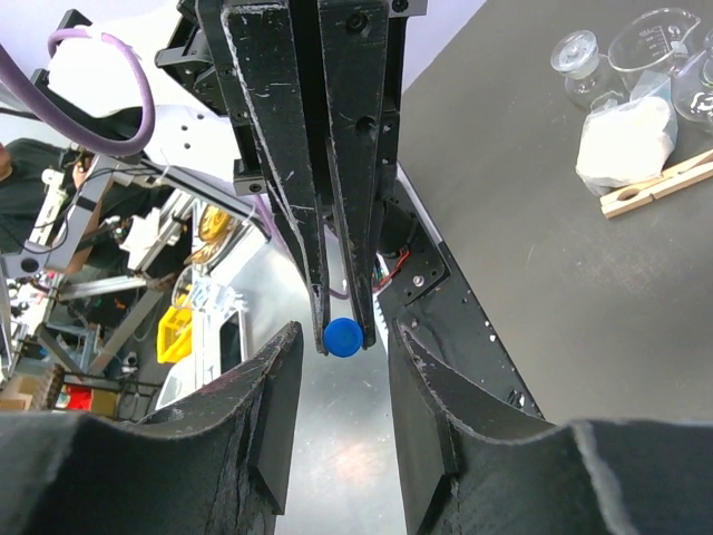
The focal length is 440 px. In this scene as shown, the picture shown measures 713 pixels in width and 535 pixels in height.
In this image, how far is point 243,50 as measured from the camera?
0.451 feet

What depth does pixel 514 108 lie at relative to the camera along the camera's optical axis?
0.526m

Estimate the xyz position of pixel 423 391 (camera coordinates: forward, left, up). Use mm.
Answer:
(88, -14, -24)

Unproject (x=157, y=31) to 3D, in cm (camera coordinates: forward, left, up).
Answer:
(30.5, 14.0, 16.9)

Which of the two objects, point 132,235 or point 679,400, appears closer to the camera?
point 679,400

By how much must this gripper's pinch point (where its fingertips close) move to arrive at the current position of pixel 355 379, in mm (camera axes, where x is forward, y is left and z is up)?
(405, -3, -117)

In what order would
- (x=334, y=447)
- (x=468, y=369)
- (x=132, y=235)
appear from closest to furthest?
1. (x=468, y=369)
2. (x=334, y=447)
3. (x=132, y=235)

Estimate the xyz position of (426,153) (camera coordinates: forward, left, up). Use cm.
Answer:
(61.5, -9.8, 16.6)

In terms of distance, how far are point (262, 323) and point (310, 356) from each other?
0.555 ft

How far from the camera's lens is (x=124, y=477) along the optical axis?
0.038 meters

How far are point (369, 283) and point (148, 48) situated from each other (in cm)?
26.6

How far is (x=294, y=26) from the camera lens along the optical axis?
0.472 feet

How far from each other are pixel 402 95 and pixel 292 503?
62.4 centimetres

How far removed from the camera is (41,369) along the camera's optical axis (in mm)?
3080

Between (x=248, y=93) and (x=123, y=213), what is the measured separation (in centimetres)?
140.9

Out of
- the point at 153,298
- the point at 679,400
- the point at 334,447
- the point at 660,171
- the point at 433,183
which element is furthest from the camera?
the point at 153,298

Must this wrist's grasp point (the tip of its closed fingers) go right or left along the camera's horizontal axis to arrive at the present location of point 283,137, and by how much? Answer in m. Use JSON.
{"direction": "left", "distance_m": 0.022}

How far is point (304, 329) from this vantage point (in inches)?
26.53

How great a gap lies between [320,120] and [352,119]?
0.013 meters

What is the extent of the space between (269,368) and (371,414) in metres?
0.441

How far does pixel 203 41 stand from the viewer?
10.10 inches

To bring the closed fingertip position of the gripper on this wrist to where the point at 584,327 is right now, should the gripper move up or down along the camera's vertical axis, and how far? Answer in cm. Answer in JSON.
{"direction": "down", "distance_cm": 2.9}

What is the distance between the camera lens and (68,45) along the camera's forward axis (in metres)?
0.363

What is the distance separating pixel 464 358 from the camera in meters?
0.452

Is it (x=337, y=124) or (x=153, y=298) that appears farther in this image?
(x=153, y=298)

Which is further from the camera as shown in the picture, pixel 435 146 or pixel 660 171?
pixel 435 146

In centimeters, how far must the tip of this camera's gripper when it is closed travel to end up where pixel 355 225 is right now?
3.8
